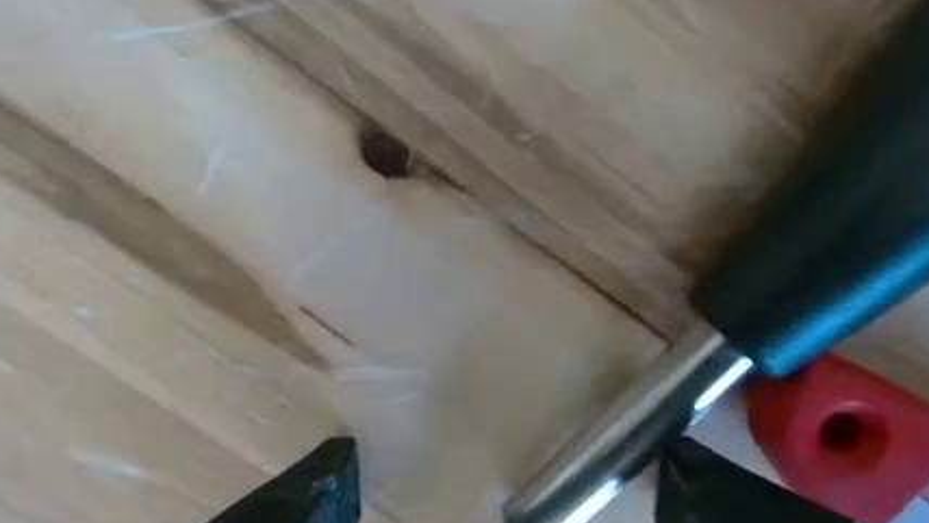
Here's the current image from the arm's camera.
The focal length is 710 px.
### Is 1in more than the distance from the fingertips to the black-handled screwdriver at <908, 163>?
no

